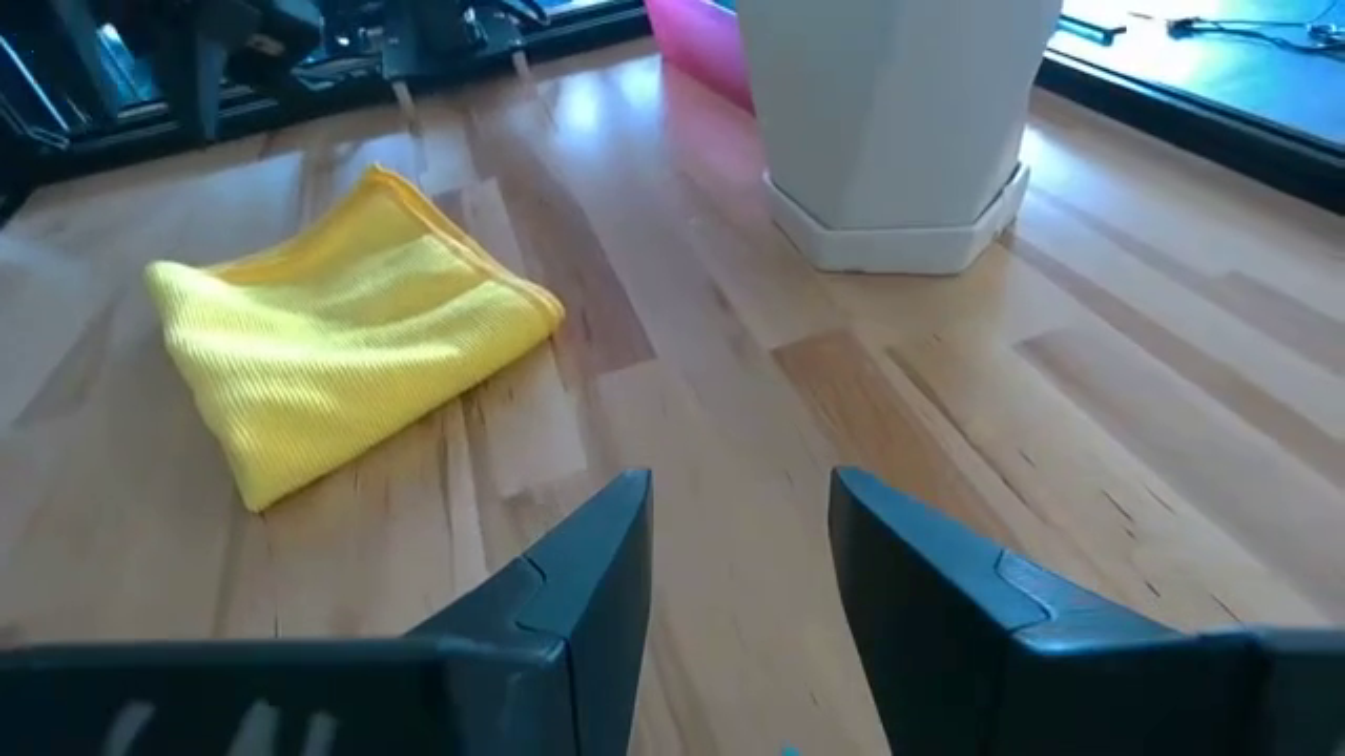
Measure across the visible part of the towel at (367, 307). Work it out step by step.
Real size ≈ 14.5 cm
Opposite edges: (194, 393), (484, 250)
Size in the image = √((484 − 194)² + (393 − 250)²) = 323 px
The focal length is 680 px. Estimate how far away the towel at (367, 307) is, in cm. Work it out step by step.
Distance from the camera = focal length × real size / size in the image = 680 × 14.5 / 323 = 30.5 cm
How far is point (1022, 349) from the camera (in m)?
0.275
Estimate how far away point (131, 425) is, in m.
0.314
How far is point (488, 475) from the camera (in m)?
0.263
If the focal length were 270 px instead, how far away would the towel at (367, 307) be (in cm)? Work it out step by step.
Distance from the camera = focal length × real size / size in the image = 270 × 14.5 / 323 = 12.1 cm
